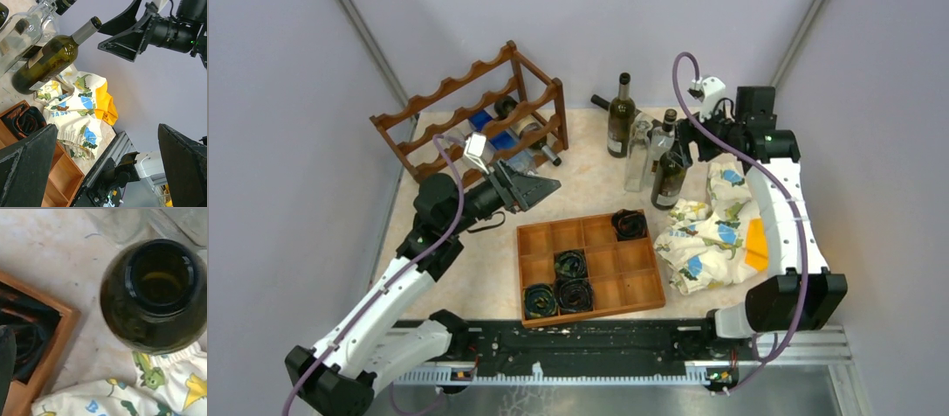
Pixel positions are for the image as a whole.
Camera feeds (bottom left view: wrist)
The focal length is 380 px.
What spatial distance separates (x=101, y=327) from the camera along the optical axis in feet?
1.396

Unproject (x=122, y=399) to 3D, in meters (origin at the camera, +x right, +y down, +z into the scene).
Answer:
(0.021, 0.089, 0.401)

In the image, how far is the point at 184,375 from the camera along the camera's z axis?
38.6 cm

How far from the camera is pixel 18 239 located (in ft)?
1.445

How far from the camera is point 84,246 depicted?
430 mm

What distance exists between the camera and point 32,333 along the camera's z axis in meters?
0.387

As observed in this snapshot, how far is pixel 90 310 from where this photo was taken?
0.428 metres

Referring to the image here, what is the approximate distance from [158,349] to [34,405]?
21.4 cm

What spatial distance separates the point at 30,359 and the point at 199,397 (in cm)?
17.0

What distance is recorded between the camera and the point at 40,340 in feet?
1.233

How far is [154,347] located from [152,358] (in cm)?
17.8

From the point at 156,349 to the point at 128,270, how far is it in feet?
0.344

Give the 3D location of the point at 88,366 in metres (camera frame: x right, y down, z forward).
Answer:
(-0.016, 0.059, 0.426)

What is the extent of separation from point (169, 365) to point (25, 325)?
0.496ft

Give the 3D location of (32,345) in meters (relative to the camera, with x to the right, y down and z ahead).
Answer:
(-0.070, 0.032, 0.383)

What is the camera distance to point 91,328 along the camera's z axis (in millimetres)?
427

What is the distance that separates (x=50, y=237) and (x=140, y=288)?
31.8 cm

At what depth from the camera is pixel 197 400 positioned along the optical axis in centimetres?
37.9
